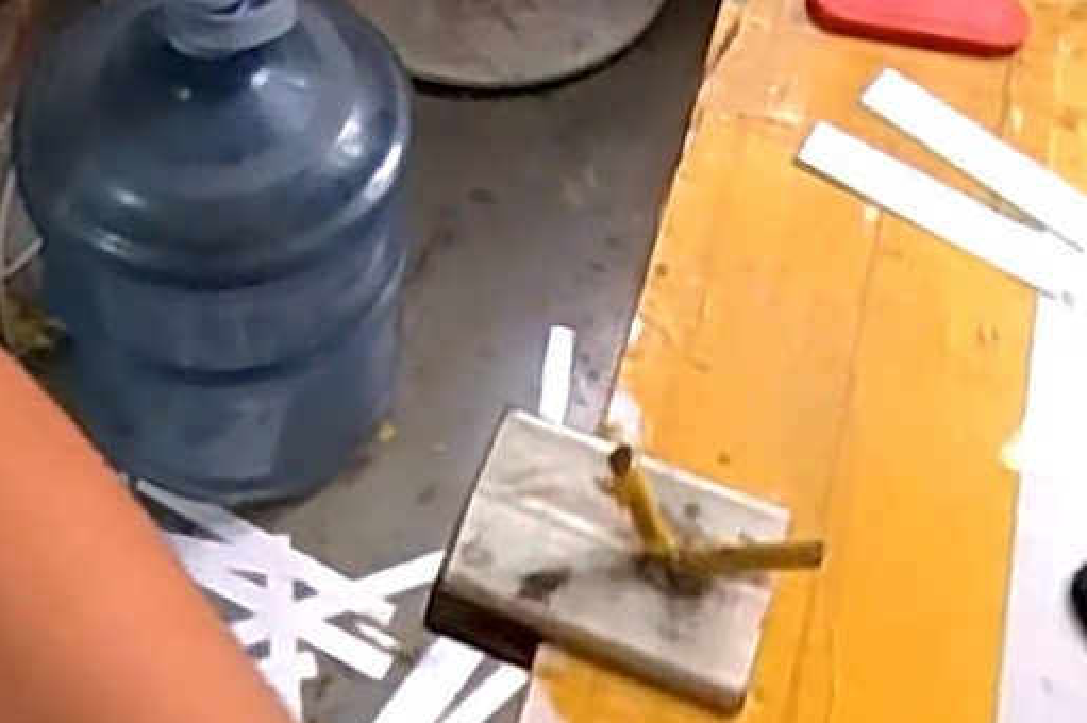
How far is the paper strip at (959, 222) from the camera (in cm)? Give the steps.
Endpoints: (804, 141), (1083, 284)
Physical size ≈ 9.8 cm
Size in pixels = √((1083 - 804)² + (284 - 141)²) = 314 px
Focal length ≈ 1500 px
Distance = focal length · physical size / size in pixels = 1500 · 9.8 / 314 = 46.8 cm
